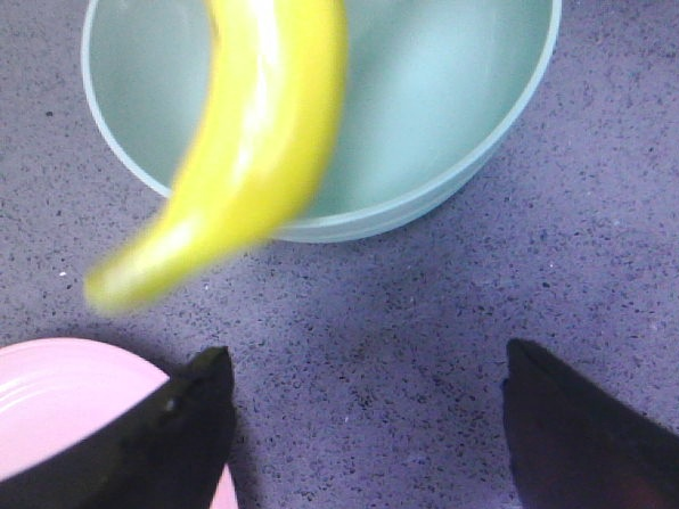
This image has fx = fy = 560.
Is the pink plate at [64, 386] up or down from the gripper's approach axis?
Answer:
Down
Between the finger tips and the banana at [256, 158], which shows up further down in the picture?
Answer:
The finger tips
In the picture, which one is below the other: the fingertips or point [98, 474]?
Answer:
Point [98, 474]
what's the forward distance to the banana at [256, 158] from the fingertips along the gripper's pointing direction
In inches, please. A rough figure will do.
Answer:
About 2 in
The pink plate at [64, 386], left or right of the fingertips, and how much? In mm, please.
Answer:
143 mm left
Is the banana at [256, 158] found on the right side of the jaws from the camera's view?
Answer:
No
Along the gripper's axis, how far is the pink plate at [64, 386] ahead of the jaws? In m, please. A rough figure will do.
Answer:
About 0.14 m
